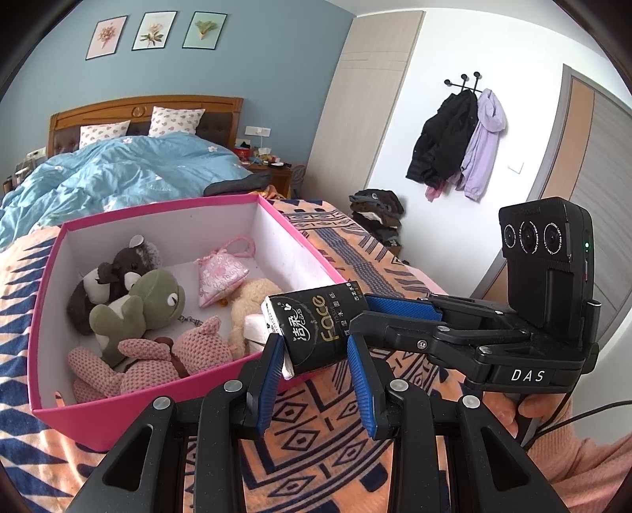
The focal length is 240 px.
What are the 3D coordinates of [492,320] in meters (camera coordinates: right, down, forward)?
(0.122, 0.030, 0.136)

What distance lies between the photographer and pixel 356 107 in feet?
5.43

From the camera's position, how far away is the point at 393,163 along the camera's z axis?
5.118ft

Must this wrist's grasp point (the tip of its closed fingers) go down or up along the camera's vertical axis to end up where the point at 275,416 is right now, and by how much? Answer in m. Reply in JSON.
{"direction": "down", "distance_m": 0.099}

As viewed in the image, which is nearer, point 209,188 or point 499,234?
point 209,188

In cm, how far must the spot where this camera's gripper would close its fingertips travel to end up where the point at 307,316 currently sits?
1.9

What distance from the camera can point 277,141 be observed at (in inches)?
78.36

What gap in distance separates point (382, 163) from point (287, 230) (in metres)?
1.64

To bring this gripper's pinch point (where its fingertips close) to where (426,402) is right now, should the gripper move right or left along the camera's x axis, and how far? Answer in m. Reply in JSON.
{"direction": "right", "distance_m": 0.036}

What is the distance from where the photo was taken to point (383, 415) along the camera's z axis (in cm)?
6.6

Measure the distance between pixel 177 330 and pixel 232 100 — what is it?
2033 mm

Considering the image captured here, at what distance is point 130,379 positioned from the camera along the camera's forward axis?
0.13 m

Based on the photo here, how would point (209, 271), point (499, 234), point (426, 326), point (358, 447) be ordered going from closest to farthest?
point (426, 326) → point (358, 447) → point (209, 271) → point (499, 234)

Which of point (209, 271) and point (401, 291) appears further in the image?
point (401, 291)

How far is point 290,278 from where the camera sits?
30.5cm

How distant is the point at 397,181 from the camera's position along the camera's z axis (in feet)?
5.14

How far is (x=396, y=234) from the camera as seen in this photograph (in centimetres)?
161.6

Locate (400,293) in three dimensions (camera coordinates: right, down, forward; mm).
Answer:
(152, 28, 423)

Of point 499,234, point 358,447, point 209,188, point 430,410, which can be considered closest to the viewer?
point 430,410

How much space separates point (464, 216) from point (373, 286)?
3.877 feet

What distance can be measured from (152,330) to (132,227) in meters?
0.13

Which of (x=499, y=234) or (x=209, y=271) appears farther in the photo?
(x=499, y=234)

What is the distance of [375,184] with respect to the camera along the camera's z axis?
1.73m

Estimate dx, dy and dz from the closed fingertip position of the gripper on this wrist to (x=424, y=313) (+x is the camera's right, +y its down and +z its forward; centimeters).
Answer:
(6.9, -1.2, 1.4)

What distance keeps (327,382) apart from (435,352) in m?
0.17

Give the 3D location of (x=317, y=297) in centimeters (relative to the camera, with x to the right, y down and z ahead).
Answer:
(0.1, 1.0, 12.9)

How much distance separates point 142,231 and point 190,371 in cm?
19.4
